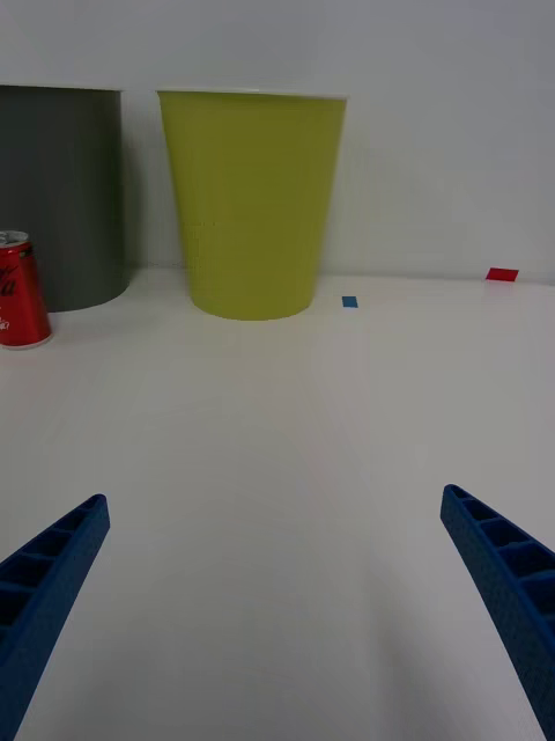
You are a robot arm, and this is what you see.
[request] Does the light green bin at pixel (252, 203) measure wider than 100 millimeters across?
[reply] yes
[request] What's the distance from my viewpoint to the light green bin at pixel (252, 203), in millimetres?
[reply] The scene depth at the light green bin at pixel (252, 203) is 449 millimeters.
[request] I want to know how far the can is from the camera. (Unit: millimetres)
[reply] Looking through the camera, the can is about 426 millimeters away.
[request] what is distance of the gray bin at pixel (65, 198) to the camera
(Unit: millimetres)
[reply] The gray bin at pixel (65, 198) appears at a camera distance of 470 millimeters.
